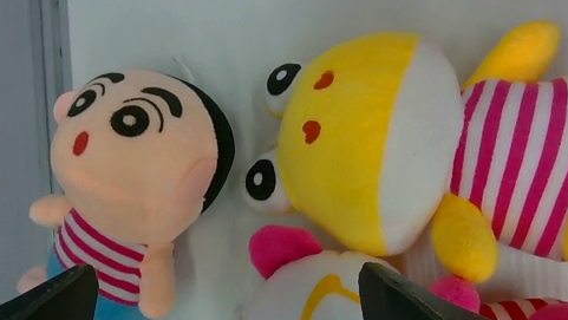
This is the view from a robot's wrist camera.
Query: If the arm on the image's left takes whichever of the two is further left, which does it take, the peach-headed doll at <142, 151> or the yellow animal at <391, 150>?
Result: The peach-headed doll.
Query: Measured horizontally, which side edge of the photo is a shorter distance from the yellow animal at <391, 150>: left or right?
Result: Right.
